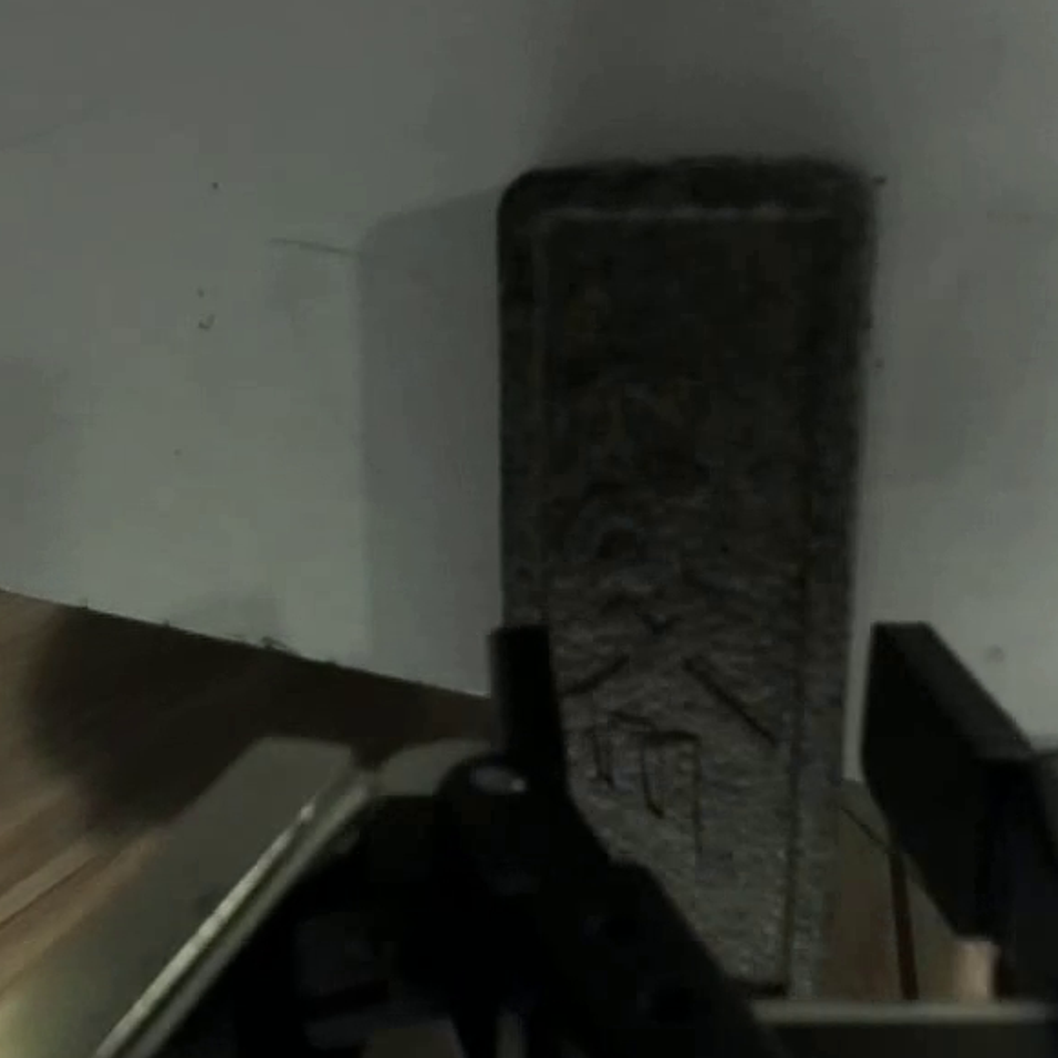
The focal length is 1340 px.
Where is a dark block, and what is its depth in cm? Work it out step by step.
Location: (681, 449)
Edge pixels: (501, 570), (851, 579)
Size in pixels = √((851 - 501)² + (579 - 570)²) = 350 px
Real size ≈ 4.8 cm
Depth = focal length · real size / size in pixels = 1340 · 4.8 / 350 = 18.4 cm
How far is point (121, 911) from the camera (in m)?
0.103
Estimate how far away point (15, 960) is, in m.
0.586
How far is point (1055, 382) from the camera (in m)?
0.195
